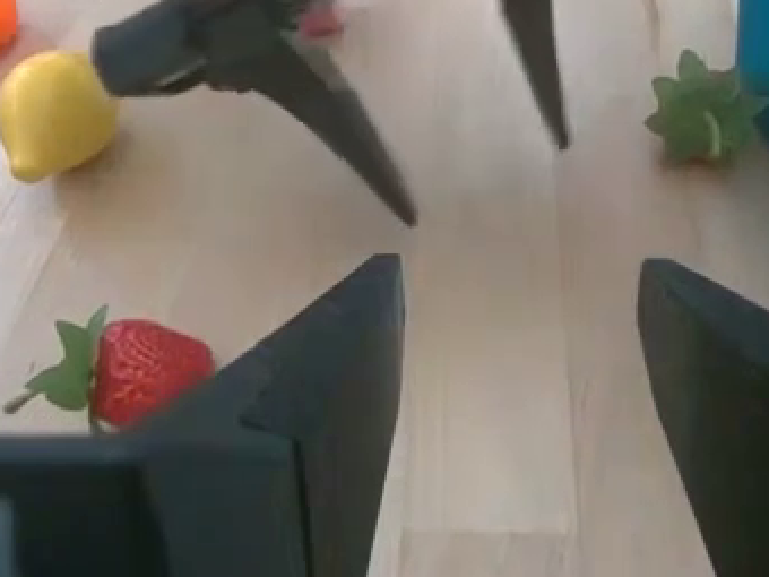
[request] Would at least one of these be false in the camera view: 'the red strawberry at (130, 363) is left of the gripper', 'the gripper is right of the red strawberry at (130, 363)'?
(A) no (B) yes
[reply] (A) no
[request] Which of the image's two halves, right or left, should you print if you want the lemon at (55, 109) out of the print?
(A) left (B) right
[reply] (B) right
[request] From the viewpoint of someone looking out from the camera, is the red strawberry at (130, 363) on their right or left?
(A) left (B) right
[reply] (A) left
